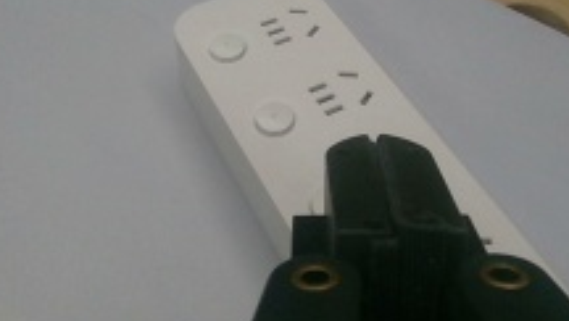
point (x=217, y=285) camera depth: 21.0 centimetres.
direct distance point (x=204, y=74)–the strip located at (x=272, y=74): 2.7 centimetres.
lens-to-strip located at (x=272, y=74) distance: 22.6 centimetres.
